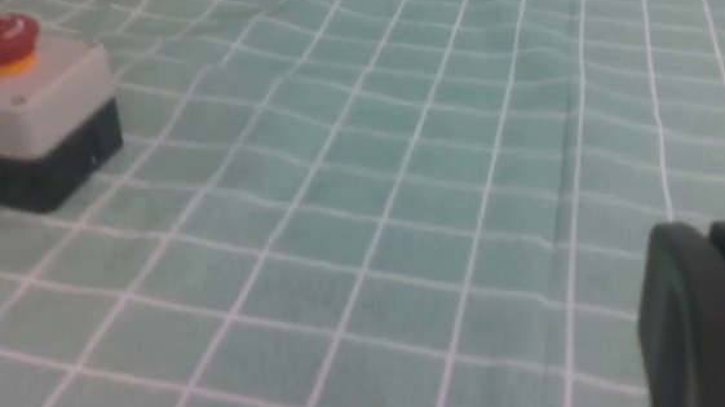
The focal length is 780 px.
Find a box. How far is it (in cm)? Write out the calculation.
Position in the image: (52, 106)
Edges: (61, 35), (61, 202)
Size in the image = 202 − 35 = 167 px
Physical size ≈ 8.8 cm
Distance from the camera = focal length × physical size / size in the image = 780 × 8.8 / 167 = 41.1 cm
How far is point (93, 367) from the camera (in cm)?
31.7
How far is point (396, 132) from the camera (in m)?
0.47
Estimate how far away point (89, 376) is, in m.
0.31
